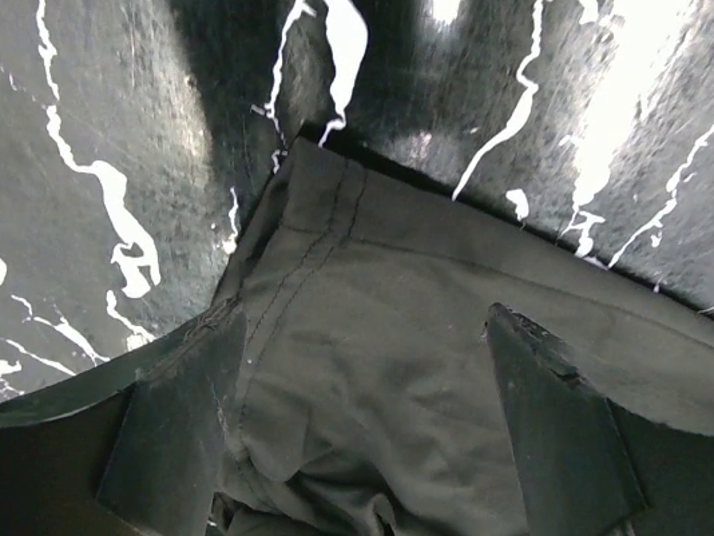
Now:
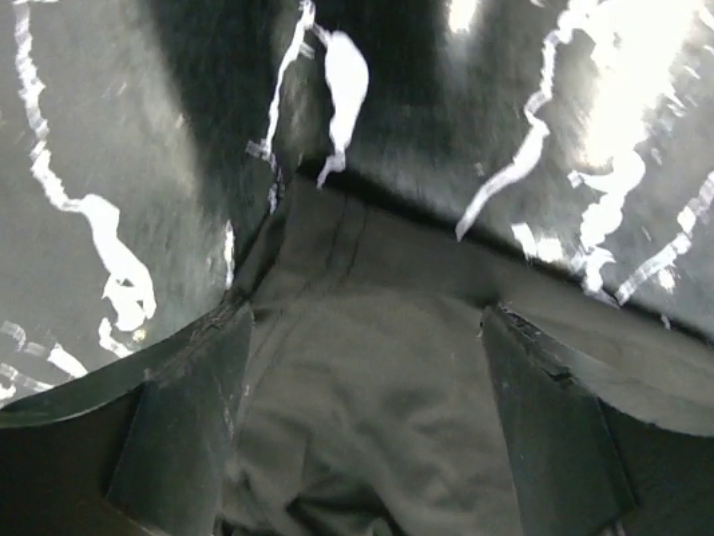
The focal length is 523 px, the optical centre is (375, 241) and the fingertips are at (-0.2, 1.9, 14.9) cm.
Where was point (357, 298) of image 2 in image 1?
[358, 265]
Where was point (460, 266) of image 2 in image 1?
[457, 230]
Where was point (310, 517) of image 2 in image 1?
[312, 493]
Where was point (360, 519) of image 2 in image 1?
[361, 494]
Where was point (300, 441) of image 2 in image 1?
[301, 416]
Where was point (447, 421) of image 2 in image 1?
[445, 393]
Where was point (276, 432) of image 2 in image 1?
[277, 406]
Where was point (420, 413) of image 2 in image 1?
[418, 384]
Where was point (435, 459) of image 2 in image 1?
[433, 431]
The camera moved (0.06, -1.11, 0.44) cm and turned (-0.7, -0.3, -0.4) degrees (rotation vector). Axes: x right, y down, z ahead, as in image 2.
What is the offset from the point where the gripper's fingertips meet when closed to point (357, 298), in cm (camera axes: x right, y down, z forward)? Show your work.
Match in image 1: (358, 265)
Lens distortion: small
With the camera's turn undone = (358, 265) rotated by (0.7, 0.3, 0.4) degrees = (361, 258)
Parallax in y = 258 − 298 = -40 px
Pixels from centre = 258 − 241 = 17 px
Depth = (focal length × move down − pixels from centre × move ahead) ÷ parallax = (523 × (-1.11) − 17 × 0.44) ÷ (-40) = (-580.53 − 7.48) ÷ (-40) = -588.01 ÷ (-40) = 14.7 cm
Right of the camera = (x − centre x) × depth ÷ focal length = (357 − 375) × 14.7 ÷ 523 = -0.5 cm
Down from the camera = (y − centre y) × depth ÷ focal length = (298 − 241) × 14.7 ÷ 523 = 1.6 cm
Offset = (right, down, depth) − fingertips = (-0.5, 1.6, 14.7) − (-0.2, 1.9, 14.9) = (-0.3, -0.3, -0.2) cm
Between the fingers? yes
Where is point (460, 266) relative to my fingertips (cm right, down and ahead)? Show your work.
Match in image 1: (457, 230)
Lens distortion: small
With the camera's turn undone = (457, 230) rotated by (0.7, 0.3, 0.4) degrees = (460, 224)
Parallax in y = 224 − 266 = -42 px
Pixels from centre = 224 − 241 = -17 px
Depth = (focal length × move down − pixels from centre × move ahead) ÷ parallax = (523 × (-1.11) − (-17) × 0.44) ÷ (-42) = (-580.53 − (-7.48)) ÷ (-42) = -573.05 ÷ (-42) = 13.6 cm
Right of the camera = (x − centre x) × depth ÷ focal length = (460 − 375) × 13.6 ÷ 523 = 2.2 cm
Down from the camera = (y − centre y) × depth ÷ focal length = (266 − 241) × 13.6 ÷ 523 = 0.7 cm
Offset = (right, down, depth) − fingertips = (2.2, 0.7, 13.6) − (-0.2, 1.9, 14.9) = (2.4, -1.2, -1.3) cm
Between the fingers? maybe
